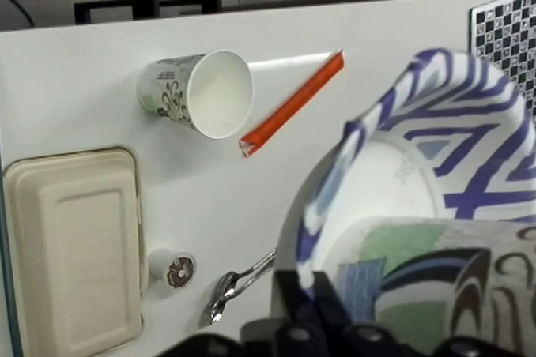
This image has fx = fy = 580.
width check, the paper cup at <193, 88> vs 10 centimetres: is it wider No
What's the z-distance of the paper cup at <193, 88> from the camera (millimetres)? The depth is 604 millimetres.
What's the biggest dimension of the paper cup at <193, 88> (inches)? Somewhere around 4.8 inches.
